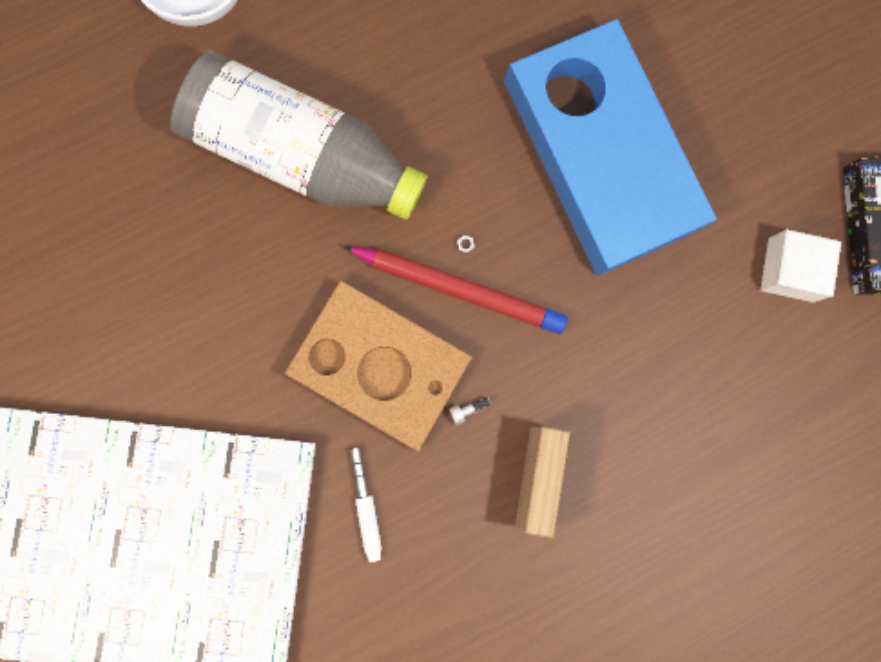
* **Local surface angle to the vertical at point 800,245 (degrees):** 89°
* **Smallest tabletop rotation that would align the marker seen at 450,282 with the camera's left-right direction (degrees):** 19°
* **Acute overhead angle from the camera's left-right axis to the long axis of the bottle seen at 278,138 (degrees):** 25°
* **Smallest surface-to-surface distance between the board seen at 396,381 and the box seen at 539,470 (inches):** 2.1 inches
